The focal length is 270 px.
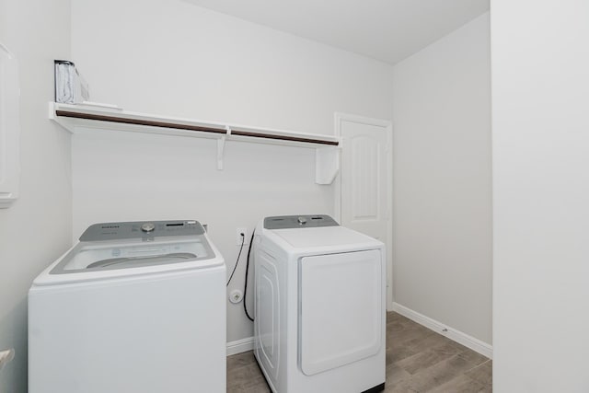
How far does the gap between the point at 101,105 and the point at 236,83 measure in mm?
1017

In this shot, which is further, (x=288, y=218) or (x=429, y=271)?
(x=429, y=271)

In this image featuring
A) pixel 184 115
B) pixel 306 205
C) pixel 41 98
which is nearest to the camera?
pixel 41 98

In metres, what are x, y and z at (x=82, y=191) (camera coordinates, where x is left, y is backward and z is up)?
(1.36, -1.72, 0.03)

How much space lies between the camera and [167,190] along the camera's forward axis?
194cm

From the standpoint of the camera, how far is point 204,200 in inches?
80.9

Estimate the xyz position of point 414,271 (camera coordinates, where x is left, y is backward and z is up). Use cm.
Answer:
(-122, -274, -77)

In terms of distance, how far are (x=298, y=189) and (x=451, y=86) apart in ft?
5.36

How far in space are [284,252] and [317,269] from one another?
0.68ft

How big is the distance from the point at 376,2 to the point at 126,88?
190 cm

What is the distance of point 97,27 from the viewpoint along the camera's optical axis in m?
1.74

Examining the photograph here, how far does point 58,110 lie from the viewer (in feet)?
4.54

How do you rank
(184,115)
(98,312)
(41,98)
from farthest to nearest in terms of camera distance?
(184,115) > (41,98) > (98,312)

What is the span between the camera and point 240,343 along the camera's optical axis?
86.0 inches

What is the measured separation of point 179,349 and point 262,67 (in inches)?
82.0

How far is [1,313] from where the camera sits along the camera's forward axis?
97 centimetres

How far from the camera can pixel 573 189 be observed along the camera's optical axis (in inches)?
41.6

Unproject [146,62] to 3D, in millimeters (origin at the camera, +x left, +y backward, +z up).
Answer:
(1030, -1877, 937)

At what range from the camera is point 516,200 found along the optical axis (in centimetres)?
122

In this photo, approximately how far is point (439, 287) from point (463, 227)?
0.62 meters

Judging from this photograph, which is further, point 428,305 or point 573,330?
point 428,305

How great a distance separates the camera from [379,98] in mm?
2893
